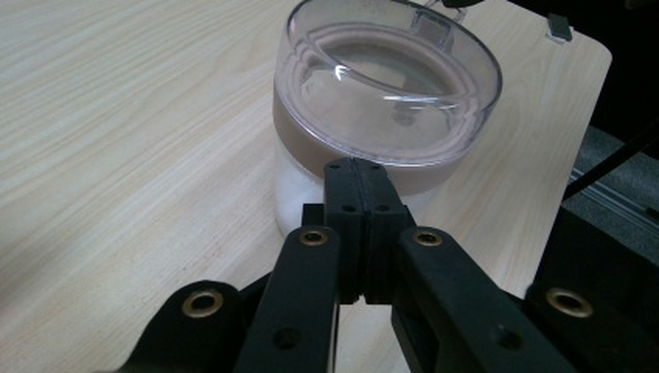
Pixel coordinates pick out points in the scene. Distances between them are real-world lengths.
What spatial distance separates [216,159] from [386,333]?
0.14 meters

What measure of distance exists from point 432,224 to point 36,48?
1.004 feet

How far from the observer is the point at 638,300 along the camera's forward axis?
0.27 metres

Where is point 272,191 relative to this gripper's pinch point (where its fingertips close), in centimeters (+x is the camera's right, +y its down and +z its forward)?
(-4.4, -0.4, 9.1)

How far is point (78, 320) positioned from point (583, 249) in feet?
1.21

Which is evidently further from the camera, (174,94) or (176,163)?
(174,94)

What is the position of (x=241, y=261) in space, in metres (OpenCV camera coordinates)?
(-0.046, 0.040, 0.178)

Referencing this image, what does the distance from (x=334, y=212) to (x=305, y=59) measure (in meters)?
0.06

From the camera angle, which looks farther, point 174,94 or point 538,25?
point 538,25

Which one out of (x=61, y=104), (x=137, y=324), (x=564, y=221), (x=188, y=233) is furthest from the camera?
(x=564, y=221)

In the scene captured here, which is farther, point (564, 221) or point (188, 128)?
point (564, 221)

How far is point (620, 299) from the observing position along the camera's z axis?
0.26m

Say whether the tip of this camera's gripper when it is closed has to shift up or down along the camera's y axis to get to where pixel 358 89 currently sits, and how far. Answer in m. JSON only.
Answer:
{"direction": "up", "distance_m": 0.038}

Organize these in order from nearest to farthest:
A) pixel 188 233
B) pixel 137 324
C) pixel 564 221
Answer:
pixel 137 324
pixel 188 233
pixel 564 221

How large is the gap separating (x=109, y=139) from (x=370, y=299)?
0.20m

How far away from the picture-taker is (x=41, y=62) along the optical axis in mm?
238

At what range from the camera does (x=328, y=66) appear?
109 mm

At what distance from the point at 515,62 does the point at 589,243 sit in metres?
0.18

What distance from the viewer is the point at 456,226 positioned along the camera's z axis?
0.21 m

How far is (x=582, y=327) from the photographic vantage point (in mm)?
54

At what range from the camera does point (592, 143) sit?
1.14m

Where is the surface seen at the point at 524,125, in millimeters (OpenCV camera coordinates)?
(156, -49, 268)

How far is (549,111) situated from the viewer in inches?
11.11

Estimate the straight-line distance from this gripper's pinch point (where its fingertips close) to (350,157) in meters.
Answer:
0.02

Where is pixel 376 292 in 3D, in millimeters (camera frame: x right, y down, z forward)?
(12, 27, 86)

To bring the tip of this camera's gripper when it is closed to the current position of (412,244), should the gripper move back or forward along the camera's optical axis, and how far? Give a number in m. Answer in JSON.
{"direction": "back", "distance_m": 0.040}

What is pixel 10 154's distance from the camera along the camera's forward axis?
19.5 cm
